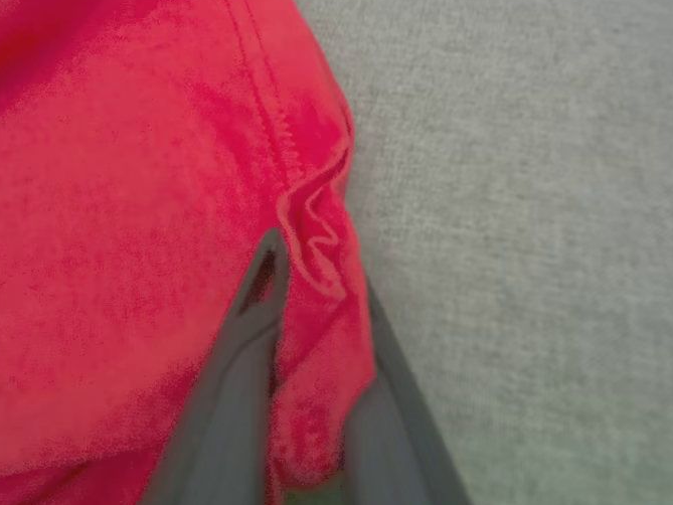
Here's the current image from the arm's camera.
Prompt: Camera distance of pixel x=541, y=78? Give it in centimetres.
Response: 12.8 cm

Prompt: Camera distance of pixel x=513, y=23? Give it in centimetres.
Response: 14.1 cm

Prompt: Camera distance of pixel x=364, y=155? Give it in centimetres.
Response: 11.5 cm

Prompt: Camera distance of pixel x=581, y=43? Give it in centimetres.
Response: 13.5 cm

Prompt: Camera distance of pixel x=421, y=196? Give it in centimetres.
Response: 11.0 cm

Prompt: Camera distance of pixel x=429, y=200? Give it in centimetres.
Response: 11.0 cm

